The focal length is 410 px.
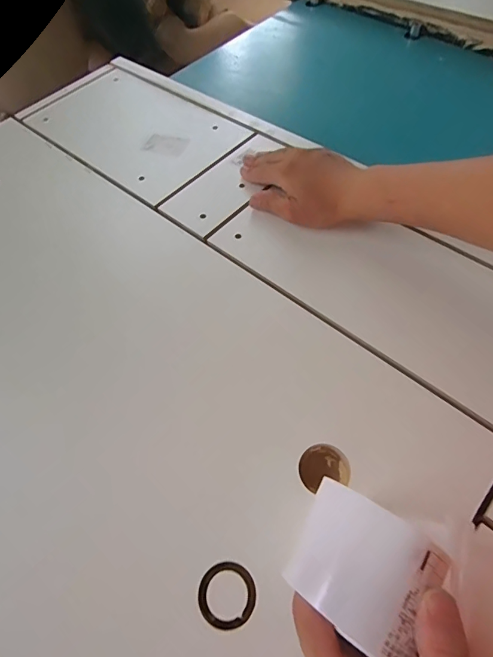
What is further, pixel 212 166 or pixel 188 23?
pixel 188 23

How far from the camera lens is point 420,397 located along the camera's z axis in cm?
35.0

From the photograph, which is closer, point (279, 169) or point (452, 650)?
point (452, 650)

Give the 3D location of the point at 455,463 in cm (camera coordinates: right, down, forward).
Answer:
(16.4, 10.6, 32.4)

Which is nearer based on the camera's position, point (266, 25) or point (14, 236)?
point (14, 236)

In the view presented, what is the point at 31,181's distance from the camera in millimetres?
553

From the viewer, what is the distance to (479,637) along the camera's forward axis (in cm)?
26.8

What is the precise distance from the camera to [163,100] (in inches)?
24.59

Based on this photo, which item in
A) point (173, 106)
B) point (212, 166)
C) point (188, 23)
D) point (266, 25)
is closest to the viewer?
point (212, 166)

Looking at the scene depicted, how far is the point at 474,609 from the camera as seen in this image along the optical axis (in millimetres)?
273

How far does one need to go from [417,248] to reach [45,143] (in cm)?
51.5

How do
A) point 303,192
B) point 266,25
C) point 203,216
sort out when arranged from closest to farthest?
point 303,192
point 203,216
point 266,25

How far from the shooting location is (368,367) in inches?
14.58

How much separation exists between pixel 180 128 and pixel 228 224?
206 millimetres

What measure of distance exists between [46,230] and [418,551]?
1.765 ft

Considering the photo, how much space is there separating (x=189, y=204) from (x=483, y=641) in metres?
0.474

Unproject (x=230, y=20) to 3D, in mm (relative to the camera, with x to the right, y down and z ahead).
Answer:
(-77, -1496, 2010)

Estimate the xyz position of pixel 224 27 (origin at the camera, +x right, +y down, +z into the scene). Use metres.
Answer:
(-0.109, -1.467, 2.018)

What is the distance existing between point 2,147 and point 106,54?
6.455ft

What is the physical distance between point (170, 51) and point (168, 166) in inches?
75.73

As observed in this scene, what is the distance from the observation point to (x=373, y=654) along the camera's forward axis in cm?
20.1

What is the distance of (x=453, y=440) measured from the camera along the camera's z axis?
332 mm

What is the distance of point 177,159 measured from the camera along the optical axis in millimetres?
548
